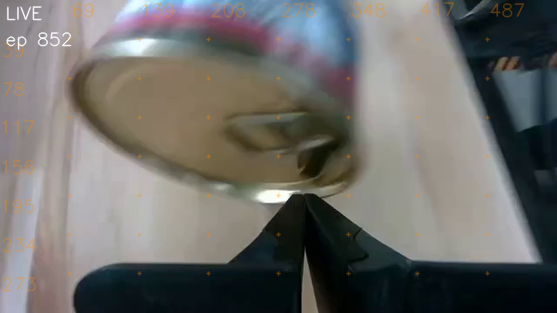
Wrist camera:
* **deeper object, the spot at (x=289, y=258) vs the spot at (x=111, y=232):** The spot at (x=111, y=232).
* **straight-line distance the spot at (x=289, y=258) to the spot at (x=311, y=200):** 39 millimeters.
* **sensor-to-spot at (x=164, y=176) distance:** 125 millimeters.
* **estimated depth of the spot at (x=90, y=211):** 116 millimeters.
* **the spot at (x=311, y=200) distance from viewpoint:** 97 millimeters.
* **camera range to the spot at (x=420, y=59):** 170 millimeters.
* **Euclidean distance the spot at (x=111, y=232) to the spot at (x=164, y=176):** 30 millimeters.
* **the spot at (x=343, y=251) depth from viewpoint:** 63 millimeters.
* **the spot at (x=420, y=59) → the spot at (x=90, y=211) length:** 191 millimeters.
